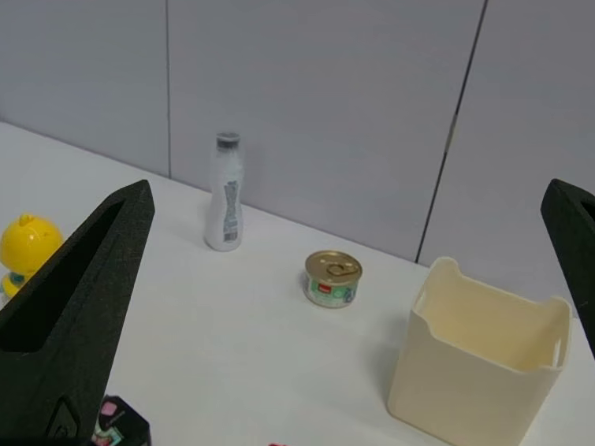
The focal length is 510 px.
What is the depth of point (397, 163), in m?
0.630
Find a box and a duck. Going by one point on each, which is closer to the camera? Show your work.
Box: pixel (479, 360), depth ~ 39.0 cm
Duck: pixel (26, 247), depth ~ 43.9 cm
Compare the depths: 39.0 < 43.9
Closer to the camera: box
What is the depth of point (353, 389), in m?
0.488
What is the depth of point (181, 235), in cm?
67.1
